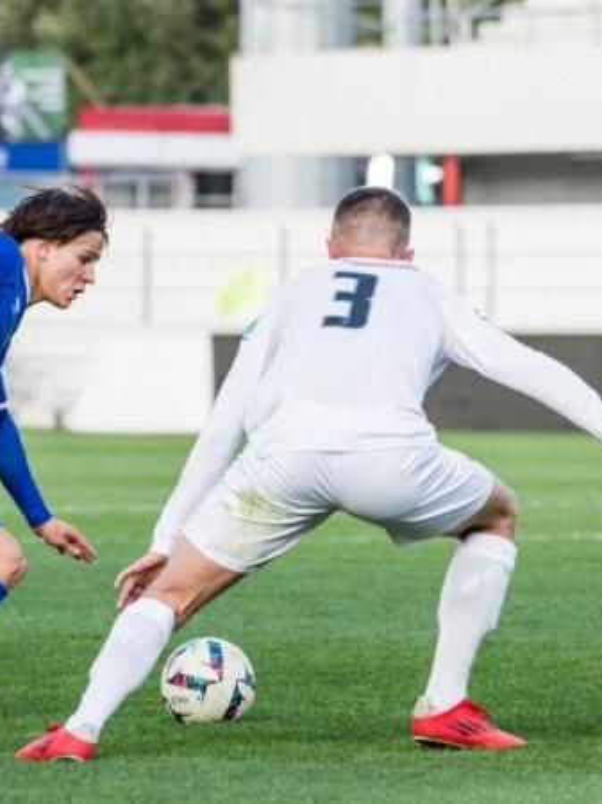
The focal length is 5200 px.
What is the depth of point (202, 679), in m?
15.88
